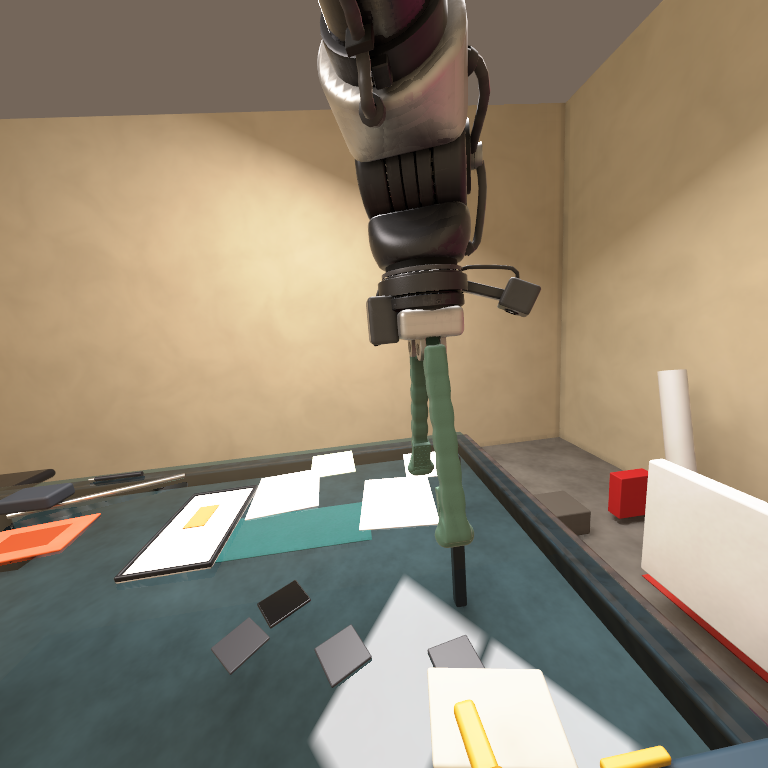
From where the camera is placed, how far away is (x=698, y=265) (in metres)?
1.659

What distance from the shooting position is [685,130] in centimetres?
165.3

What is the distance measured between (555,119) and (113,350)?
3955 millimetres

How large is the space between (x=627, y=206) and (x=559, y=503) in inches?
76.73

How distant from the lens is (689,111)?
1.626 m

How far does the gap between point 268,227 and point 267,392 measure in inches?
51.37

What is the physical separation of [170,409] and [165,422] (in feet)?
0.399

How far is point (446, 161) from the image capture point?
0.644 ft

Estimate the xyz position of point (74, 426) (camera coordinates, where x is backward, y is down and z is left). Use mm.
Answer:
(-2516, 344, 2505)

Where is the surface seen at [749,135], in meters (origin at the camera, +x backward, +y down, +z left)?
(-1.403, -1.121, -1.649)

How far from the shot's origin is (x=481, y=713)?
344mm

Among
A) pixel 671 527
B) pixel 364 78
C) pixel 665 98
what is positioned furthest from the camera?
pixel 665 98

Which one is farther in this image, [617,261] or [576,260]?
[576,260]

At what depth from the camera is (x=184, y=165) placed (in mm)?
2275

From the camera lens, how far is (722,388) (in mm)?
1609

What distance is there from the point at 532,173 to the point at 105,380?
3825 mm

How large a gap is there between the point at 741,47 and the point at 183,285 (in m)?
3.409

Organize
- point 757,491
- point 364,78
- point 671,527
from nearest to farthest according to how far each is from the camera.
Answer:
point 364,78 < point 671,527 < point 757,491

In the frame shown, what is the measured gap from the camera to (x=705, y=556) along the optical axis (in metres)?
0.999

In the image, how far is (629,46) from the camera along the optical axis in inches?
75.06

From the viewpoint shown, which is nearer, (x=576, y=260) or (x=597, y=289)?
(x=597, y=289)

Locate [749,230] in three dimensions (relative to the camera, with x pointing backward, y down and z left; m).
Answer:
(-1.437, -0.710, -1.690)

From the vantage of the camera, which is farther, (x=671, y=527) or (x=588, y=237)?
(x=588, y=237)
